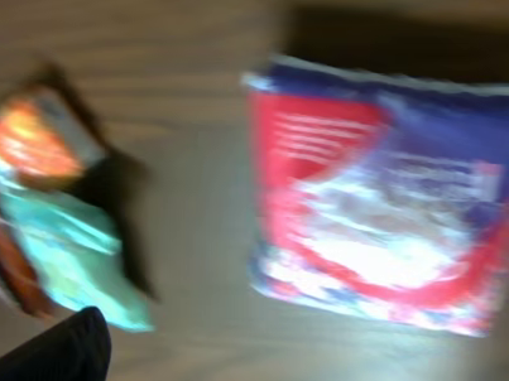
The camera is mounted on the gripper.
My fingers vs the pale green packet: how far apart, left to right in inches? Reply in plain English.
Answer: The lateral move that lines the hand up with the pale green packet is 5.5 in to the left.
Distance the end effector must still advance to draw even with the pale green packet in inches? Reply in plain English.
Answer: Looking down the gripper's axis, the fingertips are behind the pale green packet by 5.2 in.
